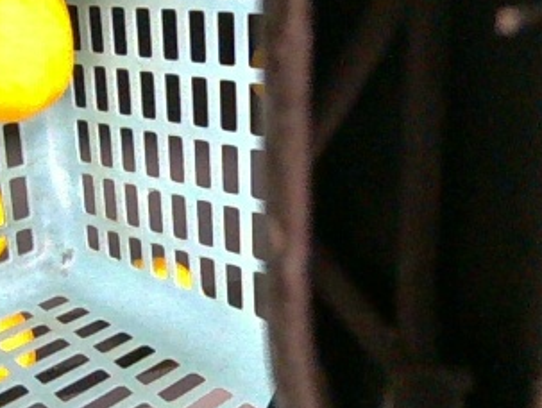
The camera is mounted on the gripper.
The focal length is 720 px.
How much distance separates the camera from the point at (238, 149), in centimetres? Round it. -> Approximately 29 centimetres
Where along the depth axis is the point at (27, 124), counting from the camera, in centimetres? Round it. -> Approximately 35 centimetres
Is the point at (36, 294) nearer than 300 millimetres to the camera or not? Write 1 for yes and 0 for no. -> 0
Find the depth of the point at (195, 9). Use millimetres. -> Approximately 282 millimetres
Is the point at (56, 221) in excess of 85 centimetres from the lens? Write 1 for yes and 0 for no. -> 0
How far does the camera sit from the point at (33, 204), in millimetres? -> Approximately 354 millimetres
